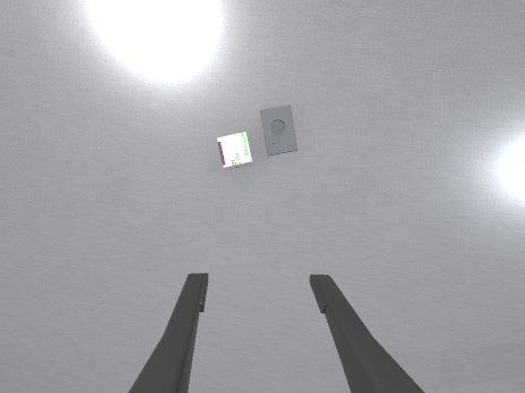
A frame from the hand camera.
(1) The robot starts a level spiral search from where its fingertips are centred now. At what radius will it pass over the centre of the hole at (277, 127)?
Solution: 11.3 centimetres
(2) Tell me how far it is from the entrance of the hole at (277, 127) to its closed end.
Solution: 0.7 centimetres
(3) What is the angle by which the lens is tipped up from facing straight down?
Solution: 3 degrees
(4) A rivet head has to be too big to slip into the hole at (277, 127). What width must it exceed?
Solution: 2.0 centimetres
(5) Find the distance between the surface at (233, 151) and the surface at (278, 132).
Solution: 10.0 centimetres
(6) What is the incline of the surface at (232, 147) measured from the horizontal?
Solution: 0 degrees
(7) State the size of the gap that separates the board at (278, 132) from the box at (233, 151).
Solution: 2.1 centimetres
